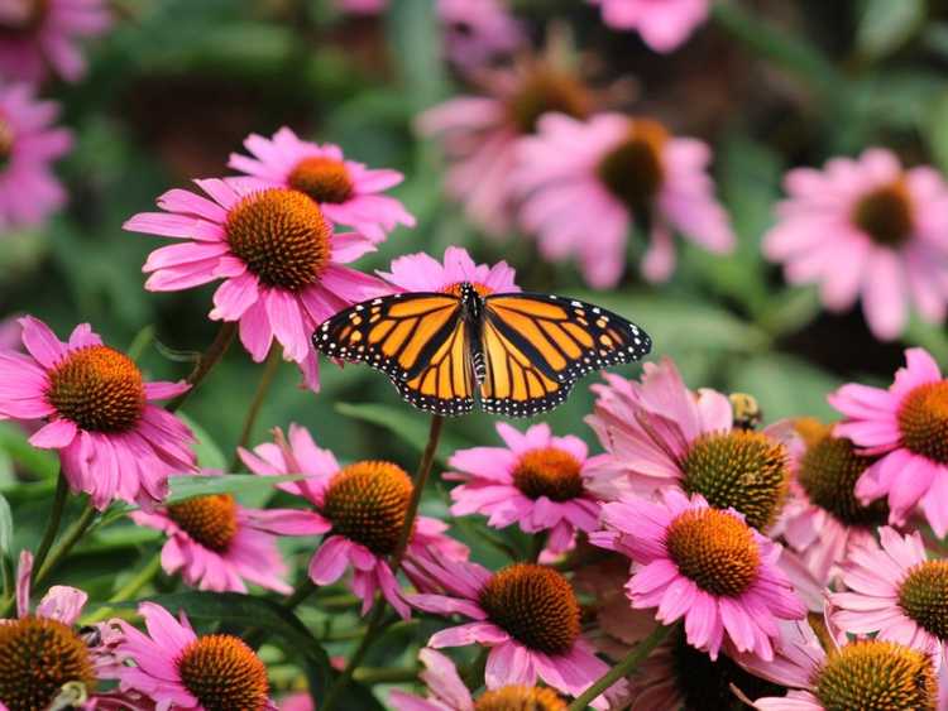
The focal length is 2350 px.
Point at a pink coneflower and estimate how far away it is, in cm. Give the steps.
Location: (259, 262)
Edges: (140, 214), (370, 297)
Apparent span = sqrt((370 - 140)^2 + (297 - 214)^2) = 245 px
Real span ≈ 6.7 cm
Depth = focal length * real span / apparent span = 2350 * 6.7 / 245 = 64.3 cm
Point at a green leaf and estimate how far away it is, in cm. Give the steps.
Location: (257, 620)
Edges: (152, 597), (331, 668)
Apparent span = sqrt((331 - 152)^2 + (668 - 597)^2) = 193 px
Real span ≈ 5.2 cm
Depth = focal length * real span / apparent span = 2350 * 5.2 / 193 = 63.3 cm
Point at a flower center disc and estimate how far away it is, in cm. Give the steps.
Location: (738, 474)
Edges: (688, 452), (785, 494)
Apparent span = sqrt((785 - 688)^2 + (494 - 452)^2) = 106 px
Real span ≈ 3.0 cm
Depth = focal length * real span / apparent span = 2350 * 3.0 / 106 = 66.5 cm
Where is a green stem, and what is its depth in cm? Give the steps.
Location: (419, 489)
Edges: (393, 572), (439, 414)
Apparent span = sqrt((439 - 393)^2 + (572 - 414)^2) = 165 px
Real span ≈ 4.5 cm
Depth = focal length * real span / apparent span = 2350 * 4.5 / 165 = 64.1 cm
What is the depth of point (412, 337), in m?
0.676
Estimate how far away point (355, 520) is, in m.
0.662
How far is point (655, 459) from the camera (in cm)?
67.6
